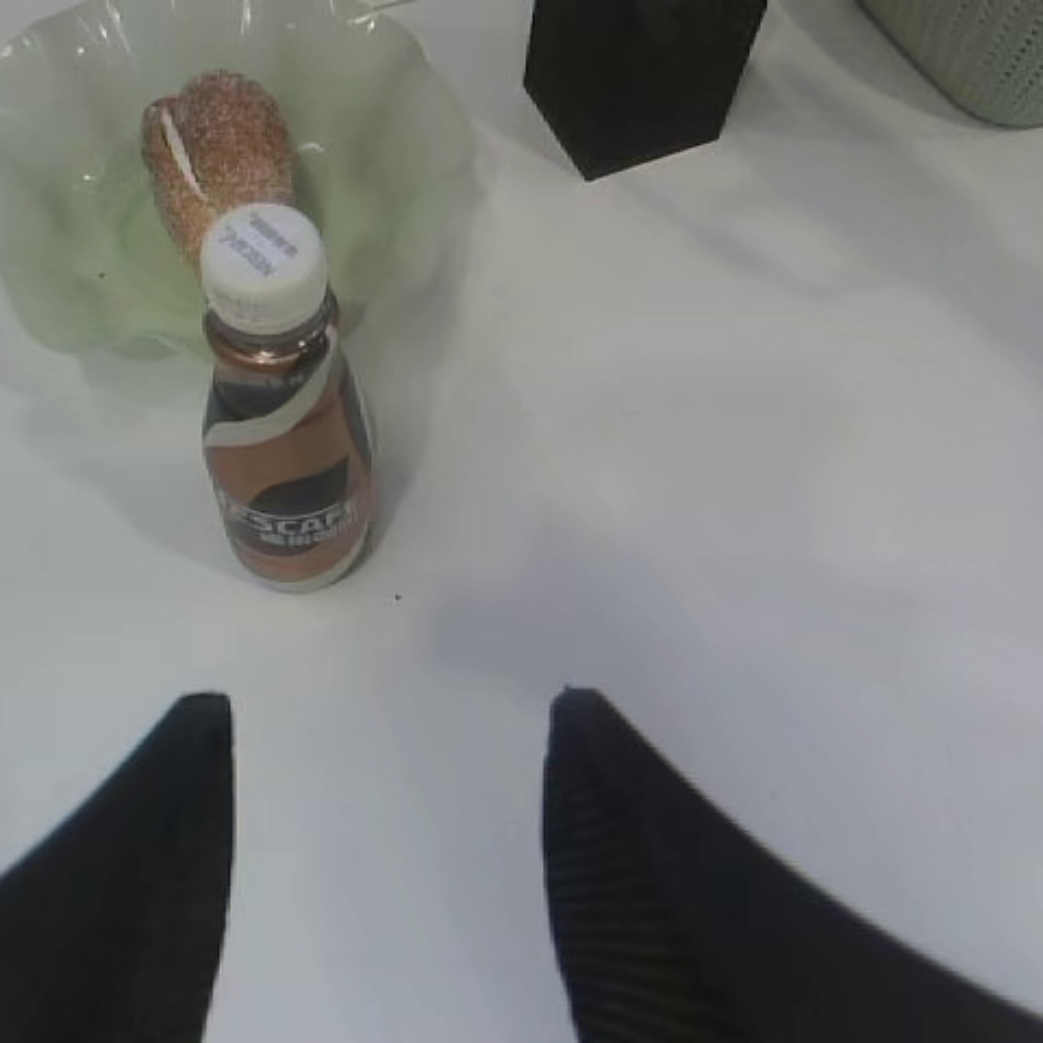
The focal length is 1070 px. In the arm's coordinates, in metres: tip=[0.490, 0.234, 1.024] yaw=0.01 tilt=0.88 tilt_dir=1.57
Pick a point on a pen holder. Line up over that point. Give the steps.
Pen holder: pixel (631, 81)
Going straight down, the gripper lands at: (367, 974)
Error right in the image ≈ 0.106 m
Error up in the image ≈ 0.340 m
Image right, in the arm's axes = (cos(yaw), sin(yaw)) = (cos(0.01), sin(0.01)) = (1.000, 0.010)
Image up, in the arm's axes = (-sin(yaw), cos(yaw)) = (-0.010, 1.000)
Move = error right × image right + error up × image up = 0.106 × (1.000, 0.010) + 0.340 × (-0.010, 1.000) = (0.103, 0.341) m
New position = tip + move = (0.490, 0.234) + (0.103, 0.341) = (0.593, 0.575) m
Distance to move = √(0.103² + 0.341²) = 0.356 m
Lined up before moving (within 0.02 m)? 0.356 ≥ 0.02, so no
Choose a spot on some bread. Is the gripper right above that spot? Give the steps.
Bread: pixel (216, 142)
Going straight down, the gripper lands at: (367, 974)
Error right in the image ≈ -0.063 m
Error up in the image ≈ 0.294 m
Image right, in the arm's axes = (cos(yaw), sin(yaw)) = (cos(0.01), sin(0.01)) = (1.000, 0.010)
Image up, in the arm's axes = (-sin(yaw), cos(yaw)) = (-0.010, 1.000)
Move = error right × image right + error up × image up = -0.063 × (1.000, 0.010) + 0.294 × (-0.010, 1.000) = (-0.066, 0.293) m
New position = tip + move = (0.490, 0.234) + (-0.066, 0.293) = (0.424, 0.527) m
Distance to move = √((-0.066)² + 0.293²) = 0.300 m
Lined up (within 0.02 m)? 0.300 ≥ 0.02, so no
